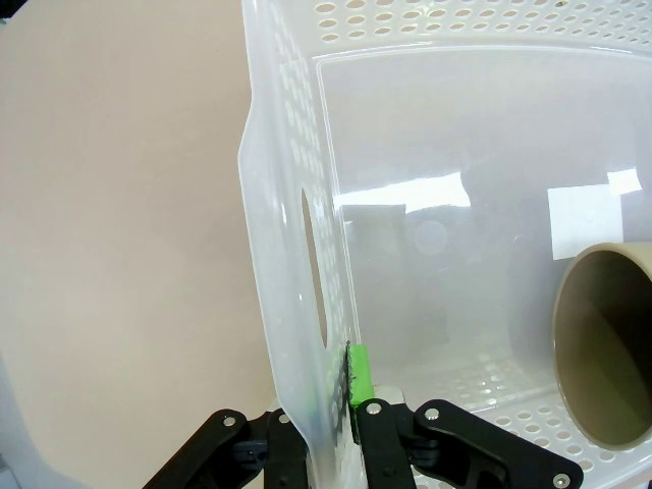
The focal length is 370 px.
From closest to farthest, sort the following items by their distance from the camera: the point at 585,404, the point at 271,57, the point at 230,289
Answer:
1. the point at 271,57
2. the point at 585,404
3. the point at 230,289

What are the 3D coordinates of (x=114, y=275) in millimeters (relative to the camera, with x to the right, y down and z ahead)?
(-159, 20, 247)

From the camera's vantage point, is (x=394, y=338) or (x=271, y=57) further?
(x=394, y=338)

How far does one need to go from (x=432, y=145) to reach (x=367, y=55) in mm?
59

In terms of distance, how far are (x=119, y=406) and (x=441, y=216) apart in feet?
0.95

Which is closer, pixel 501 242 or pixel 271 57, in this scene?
pixel 271 57

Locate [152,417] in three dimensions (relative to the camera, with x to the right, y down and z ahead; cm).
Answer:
(-13.9, 13.5, 25.3)

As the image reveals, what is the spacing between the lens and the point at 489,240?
178mm

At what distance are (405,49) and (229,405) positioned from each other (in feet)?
0.81

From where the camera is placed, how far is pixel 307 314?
0.333 ft

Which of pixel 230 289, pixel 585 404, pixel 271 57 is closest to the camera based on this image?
pixel 271 57

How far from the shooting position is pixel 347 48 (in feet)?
0.57

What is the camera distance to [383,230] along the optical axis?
187 mm

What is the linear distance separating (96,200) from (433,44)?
256mm

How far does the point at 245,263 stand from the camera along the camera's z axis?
0.726ft

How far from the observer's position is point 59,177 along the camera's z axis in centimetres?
25.5

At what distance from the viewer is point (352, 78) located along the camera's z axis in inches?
7.07

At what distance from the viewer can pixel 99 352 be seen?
0.852 feet

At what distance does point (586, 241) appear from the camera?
0.17m

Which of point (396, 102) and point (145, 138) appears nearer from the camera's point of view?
point (396, 102)

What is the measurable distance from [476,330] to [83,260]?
0.946 feet

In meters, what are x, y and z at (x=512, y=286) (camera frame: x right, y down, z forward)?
(0.100, 0.020, 0.179)

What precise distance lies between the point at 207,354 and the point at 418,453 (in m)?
0.18
